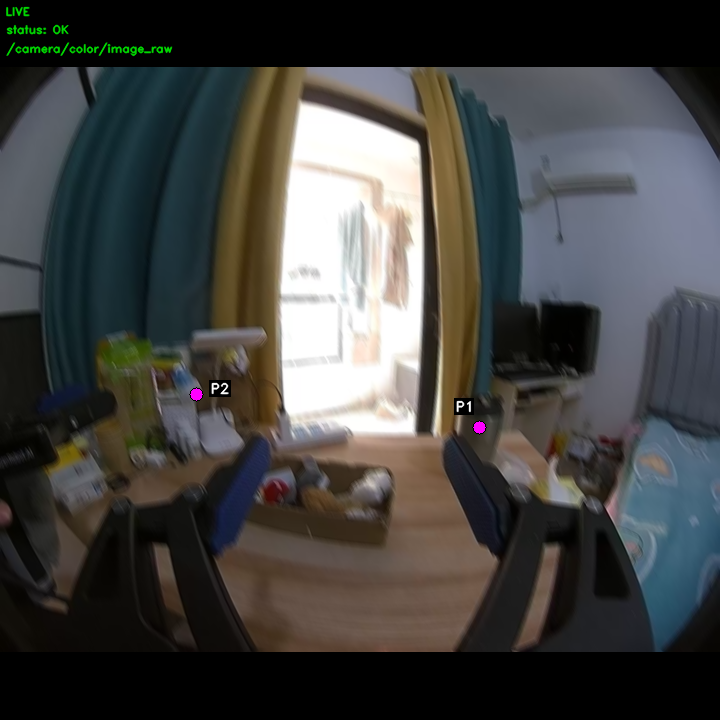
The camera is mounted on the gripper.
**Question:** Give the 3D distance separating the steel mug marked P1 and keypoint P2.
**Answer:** ~0.629 meters

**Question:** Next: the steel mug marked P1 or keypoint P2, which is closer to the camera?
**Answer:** the steel mug marked P1

